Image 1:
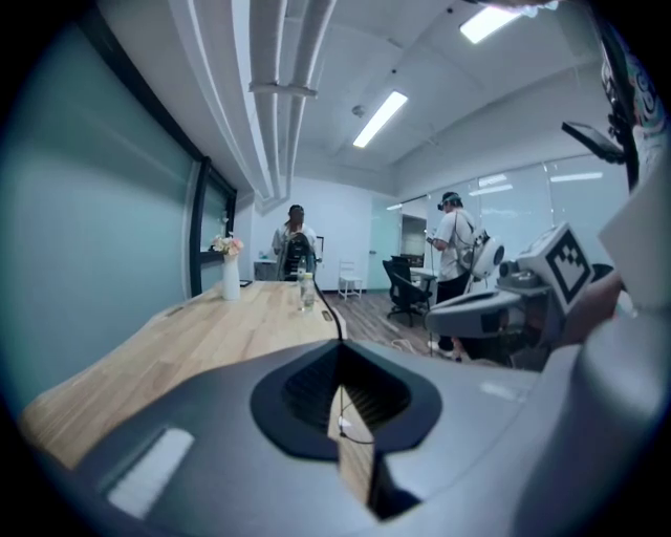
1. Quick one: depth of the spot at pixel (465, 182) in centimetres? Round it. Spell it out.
Two hundred fifty-one centimetres
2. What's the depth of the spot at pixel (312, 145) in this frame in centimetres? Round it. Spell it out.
Three hundred ten centimetres
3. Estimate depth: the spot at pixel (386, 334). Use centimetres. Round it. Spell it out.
Two hundred sixteen centimetres
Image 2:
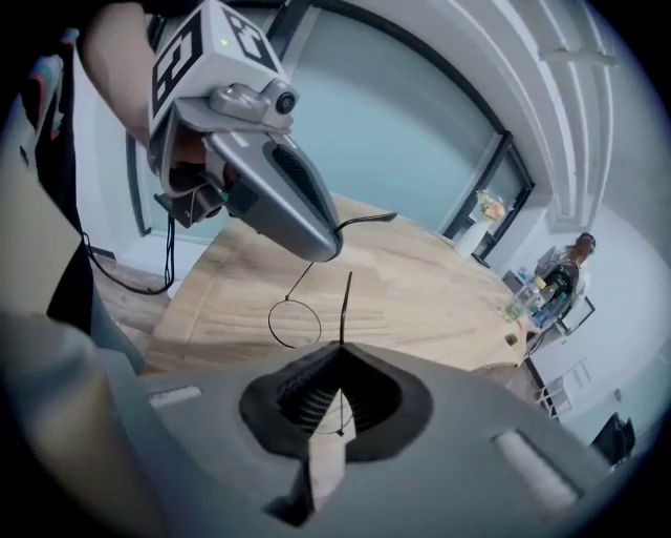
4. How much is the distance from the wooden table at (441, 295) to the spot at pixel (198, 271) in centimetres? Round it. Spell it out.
Forty-three centimetres
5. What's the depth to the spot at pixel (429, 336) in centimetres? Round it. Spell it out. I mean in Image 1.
Two hundred ten centimetres
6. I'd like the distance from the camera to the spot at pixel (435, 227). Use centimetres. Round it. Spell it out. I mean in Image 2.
One hundred twenty-one centimetres
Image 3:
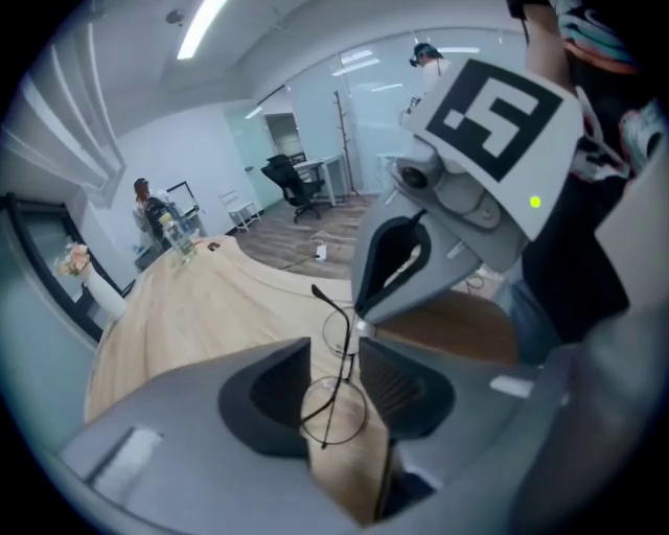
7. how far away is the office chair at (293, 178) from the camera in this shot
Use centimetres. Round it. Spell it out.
Two hundred eight centimetres
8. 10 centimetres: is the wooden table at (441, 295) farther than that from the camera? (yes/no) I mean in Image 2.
Yes
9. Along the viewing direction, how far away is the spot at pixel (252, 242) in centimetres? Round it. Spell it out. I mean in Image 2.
Twenty-two centimetres
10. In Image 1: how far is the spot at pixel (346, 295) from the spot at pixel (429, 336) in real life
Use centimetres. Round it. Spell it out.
Two hundred eighteen centimetres
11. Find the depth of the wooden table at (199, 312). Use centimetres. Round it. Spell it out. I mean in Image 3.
Twenty-two centimetres
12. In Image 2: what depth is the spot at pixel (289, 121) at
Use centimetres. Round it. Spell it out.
Eleven centimetres
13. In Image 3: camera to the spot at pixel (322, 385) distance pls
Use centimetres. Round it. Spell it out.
Eleven centimetres
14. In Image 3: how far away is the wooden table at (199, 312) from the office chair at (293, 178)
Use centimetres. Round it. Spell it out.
Two hundred thirty-three centimetres
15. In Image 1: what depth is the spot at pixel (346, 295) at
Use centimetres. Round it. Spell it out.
Three hundred ninety-one centimetres
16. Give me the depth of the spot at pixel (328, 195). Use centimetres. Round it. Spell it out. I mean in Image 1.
Three hundred seventy-one centimetres
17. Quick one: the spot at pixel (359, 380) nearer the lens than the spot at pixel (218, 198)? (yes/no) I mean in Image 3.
Yes
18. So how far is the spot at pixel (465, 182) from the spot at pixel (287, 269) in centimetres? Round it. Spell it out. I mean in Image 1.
Three hundred sixty-five centimetres
